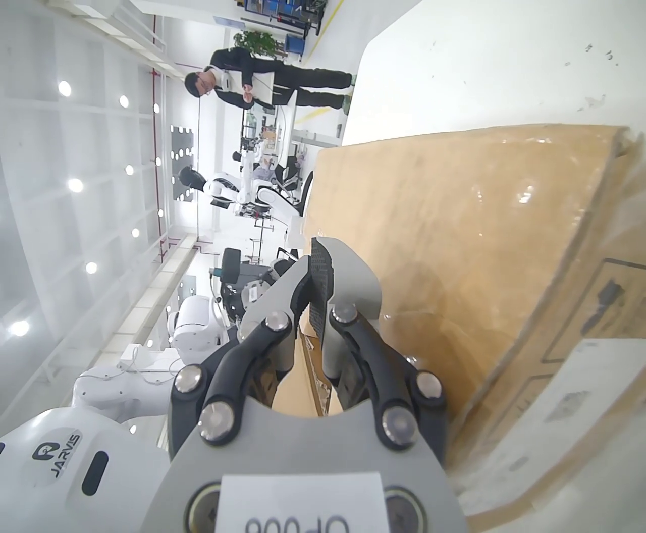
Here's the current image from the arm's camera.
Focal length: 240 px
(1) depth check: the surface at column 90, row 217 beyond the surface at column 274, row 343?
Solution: Yes
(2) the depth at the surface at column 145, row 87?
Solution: Around 5.4 m
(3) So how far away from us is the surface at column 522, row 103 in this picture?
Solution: Around 0.2 m
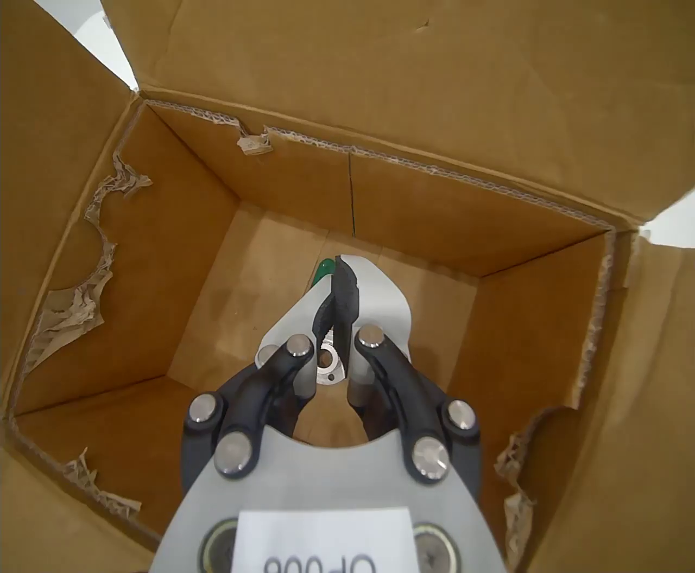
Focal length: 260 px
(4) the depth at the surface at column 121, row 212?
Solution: Around 0.2 m
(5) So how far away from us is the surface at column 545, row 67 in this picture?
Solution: Around 0.1 m
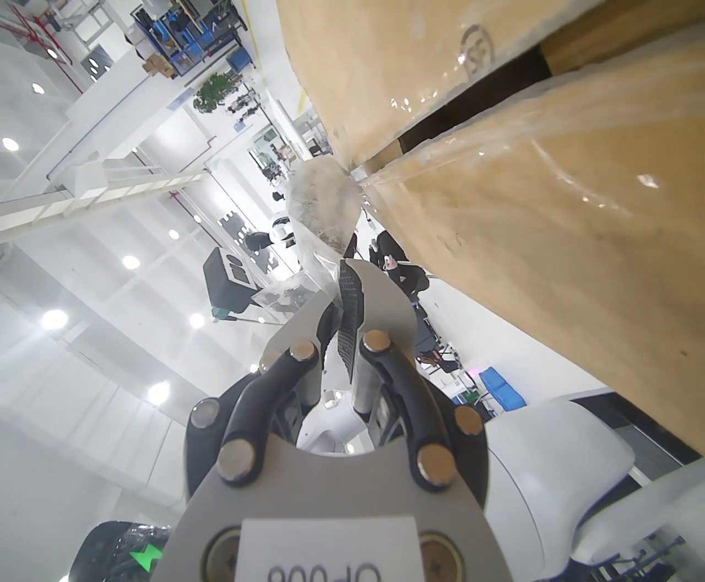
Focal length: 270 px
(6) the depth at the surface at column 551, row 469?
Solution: Around 0.3 m
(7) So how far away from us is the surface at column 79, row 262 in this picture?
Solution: Around 3.8 m
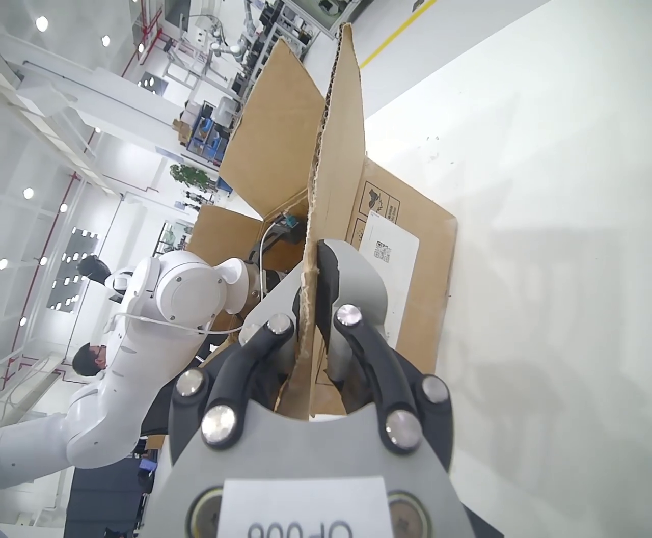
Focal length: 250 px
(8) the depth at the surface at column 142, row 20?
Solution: Around 5.2 m
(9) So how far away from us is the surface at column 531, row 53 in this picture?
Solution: Around 0.3 m
